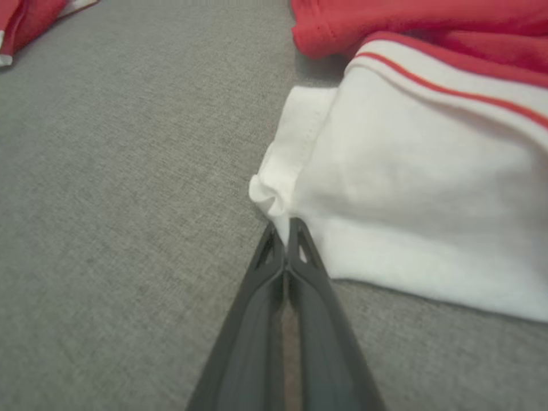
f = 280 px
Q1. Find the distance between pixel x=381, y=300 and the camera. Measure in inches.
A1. It's 3.3 inches away.

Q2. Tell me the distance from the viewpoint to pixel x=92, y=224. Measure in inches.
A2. 4.6 inches, roughly.

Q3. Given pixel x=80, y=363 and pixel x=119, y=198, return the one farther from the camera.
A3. Farther: pixel x=119, y=198

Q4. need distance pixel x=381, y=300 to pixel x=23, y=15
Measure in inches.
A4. Estimated: 14.1 inches.

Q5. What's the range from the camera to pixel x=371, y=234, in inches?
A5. Maybe 3.6 inches.

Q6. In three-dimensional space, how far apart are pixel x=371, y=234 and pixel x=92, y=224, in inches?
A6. Around 4.4 inches.

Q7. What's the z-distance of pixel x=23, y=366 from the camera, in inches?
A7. Pixel x=23, y=366 sits about 3.6 inches away.

